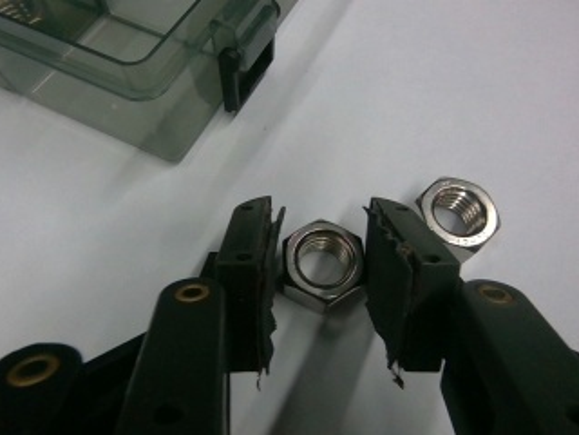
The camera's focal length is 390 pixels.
In three-dimensional space, how far apart are point (85, 394) and point (26, 252) (centimetres)? Use a full sentence.
The straight-line distance between point (85, 394) and point (26, 252) is 7.4 cm.
Let me know the depth of point (91, 238). I need it in centimetres. Use a full sentence.
Point (91, 238) sits 11.1 cm from the camera.
Which sits further from the lens, point (256, 385) or point (85, 394)? Use a full sentence.
Comparing how far point (85, 394) and point (256, 385) are from the camera, the farther is point (256, 385).
